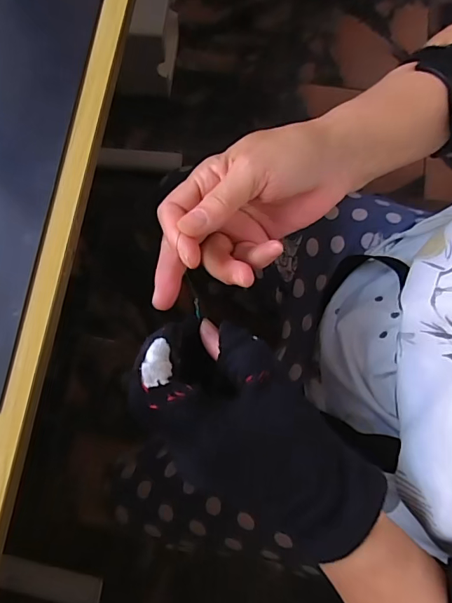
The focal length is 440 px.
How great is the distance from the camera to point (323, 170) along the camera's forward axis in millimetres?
289

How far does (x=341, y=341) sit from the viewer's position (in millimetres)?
434

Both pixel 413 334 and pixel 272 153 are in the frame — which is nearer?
pixel 272 153

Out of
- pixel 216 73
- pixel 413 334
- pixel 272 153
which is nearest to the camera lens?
pixel 272 153

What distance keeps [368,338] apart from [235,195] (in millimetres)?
218

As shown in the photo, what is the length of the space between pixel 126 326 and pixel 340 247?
2.216ft

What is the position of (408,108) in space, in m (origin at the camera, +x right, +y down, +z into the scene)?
(0.120, -0.132, 0.300)

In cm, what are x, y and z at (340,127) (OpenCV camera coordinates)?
(7.3, -11.7, 29.2)

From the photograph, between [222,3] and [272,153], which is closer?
[272,153]

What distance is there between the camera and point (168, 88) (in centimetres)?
114.5

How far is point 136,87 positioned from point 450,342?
1.076 meters

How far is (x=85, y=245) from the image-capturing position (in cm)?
104.2

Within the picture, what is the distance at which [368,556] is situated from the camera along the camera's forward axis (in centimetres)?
26.0

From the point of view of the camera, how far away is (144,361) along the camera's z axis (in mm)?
244

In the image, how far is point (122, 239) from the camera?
1.092 metres

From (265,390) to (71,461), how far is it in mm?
851

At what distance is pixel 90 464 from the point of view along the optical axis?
38.02 inches

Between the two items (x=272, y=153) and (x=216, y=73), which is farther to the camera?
(x=216, y=73)

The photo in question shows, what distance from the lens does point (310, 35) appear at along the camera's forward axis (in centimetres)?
125.8

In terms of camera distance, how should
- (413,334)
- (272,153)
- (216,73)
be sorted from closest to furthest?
(272,153) < (413,334) < (216,73)

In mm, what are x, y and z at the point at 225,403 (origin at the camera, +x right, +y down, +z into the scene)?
(-3, 55, 243)

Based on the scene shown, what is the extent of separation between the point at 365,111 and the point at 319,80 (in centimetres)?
106.9

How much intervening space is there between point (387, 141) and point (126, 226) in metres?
0.878
